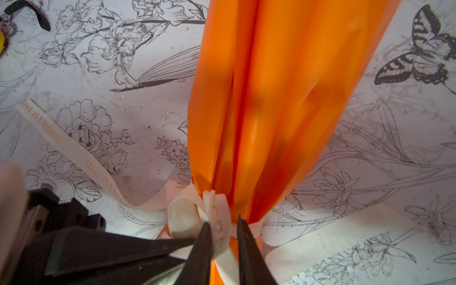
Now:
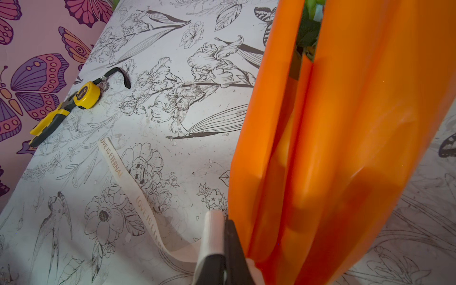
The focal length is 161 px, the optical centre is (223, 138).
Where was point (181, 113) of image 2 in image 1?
[125, 59]
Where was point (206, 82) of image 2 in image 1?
[152, 19]
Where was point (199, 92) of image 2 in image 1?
[145, 32]
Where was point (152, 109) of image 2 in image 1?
[86, 57]
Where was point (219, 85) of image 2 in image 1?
[169, 23]
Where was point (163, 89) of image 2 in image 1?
[98, 30]
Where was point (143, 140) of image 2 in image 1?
[81, 96]
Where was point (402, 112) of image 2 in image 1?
[352, 16]
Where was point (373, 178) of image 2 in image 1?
[322, 92]
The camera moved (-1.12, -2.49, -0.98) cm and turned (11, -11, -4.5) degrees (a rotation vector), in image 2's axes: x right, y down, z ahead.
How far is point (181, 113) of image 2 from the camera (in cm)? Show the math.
Same point in image 1: (125, 59)
Lens distortion: small, but non-square pixels can throw off triangulation
Estimated depth ~ 27.4 cm
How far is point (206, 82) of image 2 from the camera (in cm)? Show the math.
Same point in image 1: (152, 19)
Lens distortion: small, but non-square pixels can throw off triangulation
Estimated depth ~ 27.6 cm
